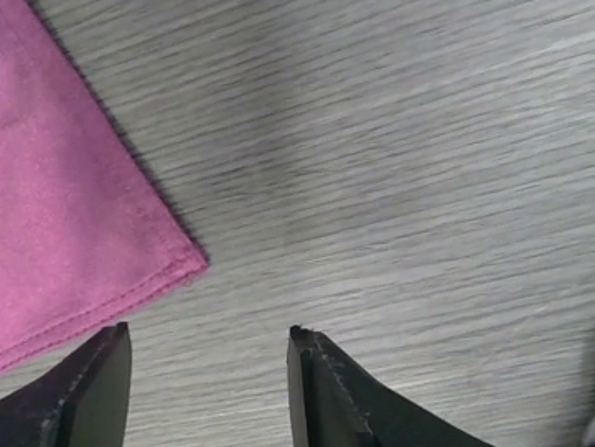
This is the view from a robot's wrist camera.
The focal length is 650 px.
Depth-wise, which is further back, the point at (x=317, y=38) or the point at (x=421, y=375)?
the point at (x=421, y=375)
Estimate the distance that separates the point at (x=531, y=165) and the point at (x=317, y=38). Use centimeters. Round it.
about 6 cm
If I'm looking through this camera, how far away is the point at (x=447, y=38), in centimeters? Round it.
about 15 cm
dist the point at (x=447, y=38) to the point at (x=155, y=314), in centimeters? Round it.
about 11 cm
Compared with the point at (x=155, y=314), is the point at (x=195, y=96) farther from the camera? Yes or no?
no
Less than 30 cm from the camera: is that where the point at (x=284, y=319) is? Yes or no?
yes
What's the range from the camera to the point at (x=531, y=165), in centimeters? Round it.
about 16 cm
